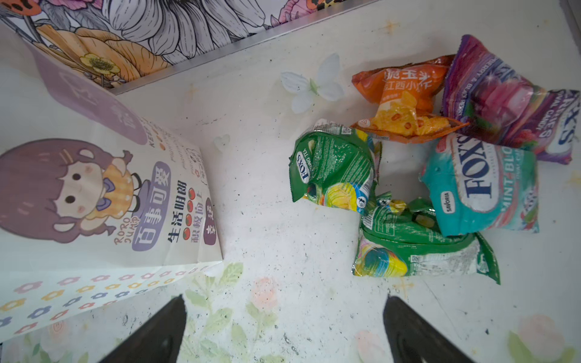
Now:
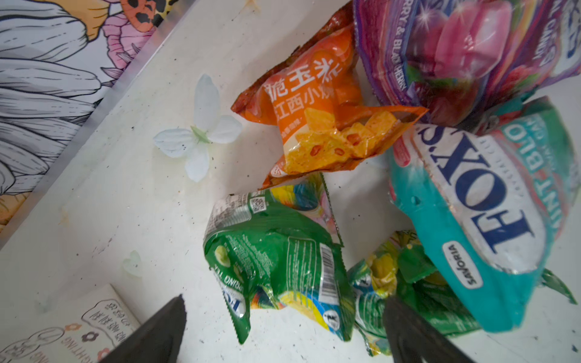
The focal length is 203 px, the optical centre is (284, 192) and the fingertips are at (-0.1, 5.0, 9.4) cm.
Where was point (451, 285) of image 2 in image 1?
[436, 212]
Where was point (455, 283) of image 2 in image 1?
[439, 211]
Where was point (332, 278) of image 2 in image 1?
[370, 185]
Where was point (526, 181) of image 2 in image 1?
[500, 172]
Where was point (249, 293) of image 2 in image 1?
[307, 182]
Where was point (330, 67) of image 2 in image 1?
[427, 79]
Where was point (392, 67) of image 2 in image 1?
[460, 99]
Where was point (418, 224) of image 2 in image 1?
[432, 181]
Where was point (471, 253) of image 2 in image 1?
[455, 197]
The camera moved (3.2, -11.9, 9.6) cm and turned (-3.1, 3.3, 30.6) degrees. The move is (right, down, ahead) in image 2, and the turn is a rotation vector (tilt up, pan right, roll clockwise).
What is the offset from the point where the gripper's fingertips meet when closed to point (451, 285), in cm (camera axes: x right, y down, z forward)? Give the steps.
Match in image 1: (436, 212)
Lens distortion: small
Without the rotation = (436, 212) rotated by (3.1, -3.3, -30.6) degrees = (407, 126)
Parallax in y = 126 - 285 = -159 px
Pixels from centre = 126 - 192 = -66 px
Depth = (focal length · move down - pixels from centre · move ahead) / parallax = (203 · (-11.9) - (-66) · 9.6) / (-159) = (-2415.7 - (-633.6)) / (-159) = -1782.1 / (-159) = 11.2 cm
Right of the camera ≈ 9.2 cm
Down from the camera ≈ 4.8 cm
Offset = (right, down, depth) - fingertips = (9.2, 4.8, 11.2) - (-0.1, 5.0, 9.4) = (9.3, -0.2, 1.8) cm
Between the fingers? no
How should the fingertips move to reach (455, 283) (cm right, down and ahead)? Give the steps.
Match in image 1: (439, 211)
Lens distortion: small
Without the rotation = (439, 211) rotated by (3.1, -3.3, -30.6) degrees = (409, 124)
Parallax in y = 124 - 283 = -159 px
Pixels from centre = 124 - 192 = -68 px
Depth = (focal length · move down - pixels from centre · move ahead) / parallax = (203 · (-11.9) - (-68) · 9.6) / (-159) = (-2415.7 - (-652.8)) / (-159) = -1762.9 / (-159) = 11.1 cm
Right of the camera ≈ 9.3 cm
Down from the camera ≈ 4.6 cm
Offset = (right, down, depth) - fingertips = (9.3, 4.6, 11.1) - (-0.1, 5.0, 9.4) = (9.4, -0.4, 1.7) cm
Between the fingers? no
